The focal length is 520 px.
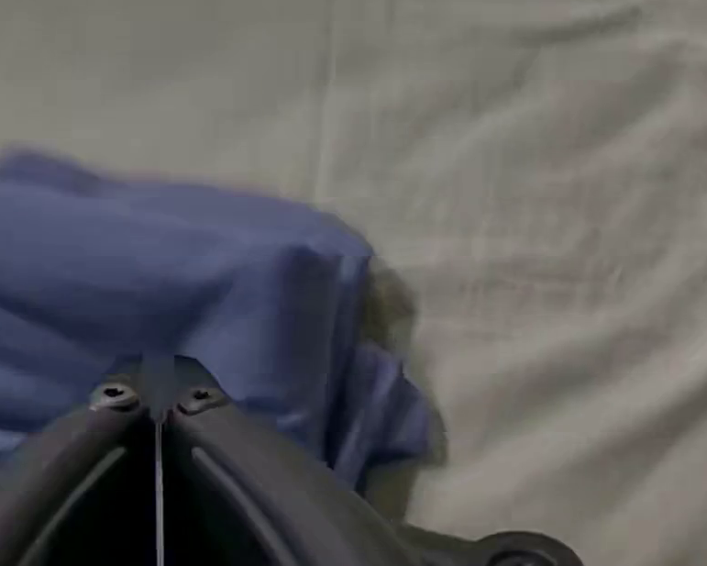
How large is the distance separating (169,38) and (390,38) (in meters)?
0.12

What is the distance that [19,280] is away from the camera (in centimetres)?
13.3

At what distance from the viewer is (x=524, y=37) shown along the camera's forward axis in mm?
242

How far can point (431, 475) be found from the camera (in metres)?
0.17

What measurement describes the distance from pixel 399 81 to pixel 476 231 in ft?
0.26

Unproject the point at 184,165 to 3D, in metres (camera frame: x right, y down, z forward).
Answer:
(-0.069, -0.048, 0.204)

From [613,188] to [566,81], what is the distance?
59 mm

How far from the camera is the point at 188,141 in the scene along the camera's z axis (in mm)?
209

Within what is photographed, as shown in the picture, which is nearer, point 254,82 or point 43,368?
point 43,368

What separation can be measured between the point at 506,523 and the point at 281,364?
0.311 feet

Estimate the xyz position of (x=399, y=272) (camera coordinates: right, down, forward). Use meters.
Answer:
(0.017, -0.003, 0.192)

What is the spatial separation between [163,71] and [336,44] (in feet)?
0.28

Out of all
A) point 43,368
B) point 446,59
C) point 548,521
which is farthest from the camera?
point 446,59

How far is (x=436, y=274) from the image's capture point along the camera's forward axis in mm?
193

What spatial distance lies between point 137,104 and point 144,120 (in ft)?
0.04

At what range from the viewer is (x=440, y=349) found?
18.3 cm

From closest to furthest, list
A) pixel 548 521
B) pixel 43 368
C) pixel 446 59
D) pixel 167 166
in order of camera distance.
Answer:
1. pixel 43 368
2. pixel 548 521
3. pixel 167 166
4. pixel 446 59

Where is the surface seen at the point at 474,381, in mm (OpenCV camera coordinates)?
(42, 34, 179)

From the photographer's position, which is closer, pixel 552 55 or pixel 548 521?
pixel 548 521

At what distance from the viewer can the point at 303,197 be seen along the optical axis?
7.92 inches

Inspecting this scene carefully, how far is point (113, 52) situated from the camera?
22.9cm

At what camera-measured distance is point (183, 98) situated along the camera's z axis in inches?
8.61

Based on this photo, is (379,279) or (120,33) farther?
(120,33)
